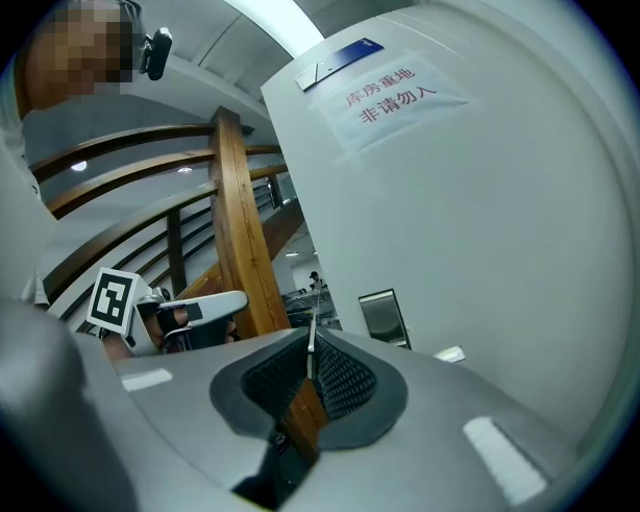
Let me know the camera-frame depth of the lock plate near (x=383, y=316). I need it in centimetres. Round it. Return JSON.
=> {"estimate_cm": 28}
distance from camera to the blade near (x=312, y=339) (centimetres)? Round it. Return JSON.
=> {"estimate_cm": 10}
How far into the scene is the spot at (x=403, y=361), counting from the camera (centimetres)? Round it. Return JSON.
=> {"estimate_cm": 6}
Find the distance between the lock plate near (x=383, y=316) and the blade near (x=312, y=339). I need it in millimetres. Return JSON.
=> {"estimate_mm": 234}
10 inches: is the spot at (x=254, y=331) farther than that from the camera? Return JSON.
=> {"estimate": true}
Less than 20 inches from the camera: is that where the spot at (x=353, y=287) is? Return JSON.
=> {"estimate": true}
